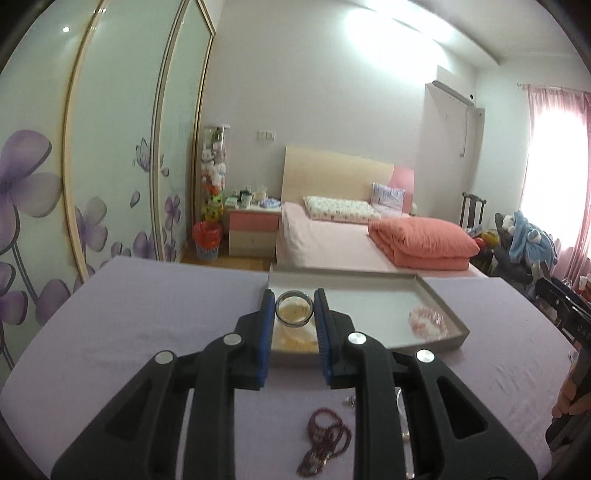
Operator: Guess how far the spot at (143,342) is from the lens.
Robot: 23.4 centimetres from the camera.
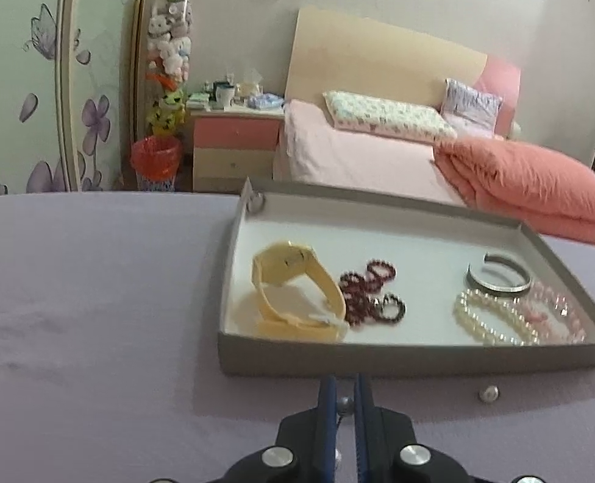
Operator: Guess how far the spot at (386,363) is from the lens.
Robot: 21.1 centimetres from the camera.
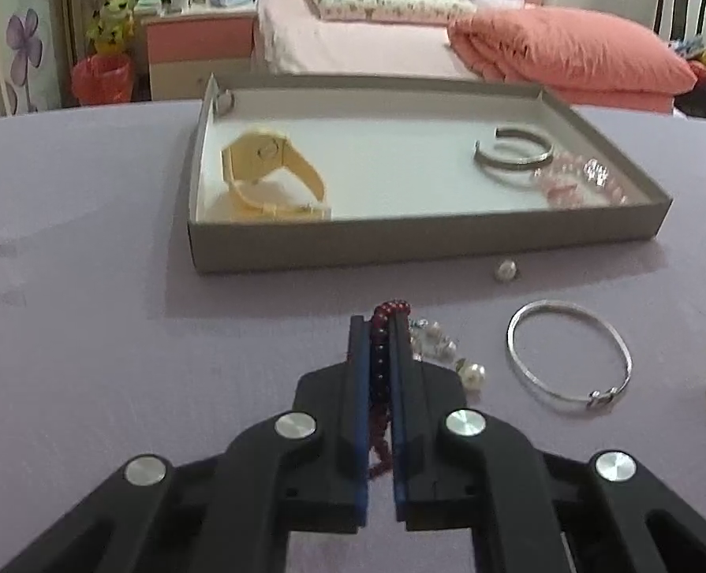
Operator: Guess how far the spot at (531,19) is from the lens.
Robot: 119.2 centimetres from the camera.
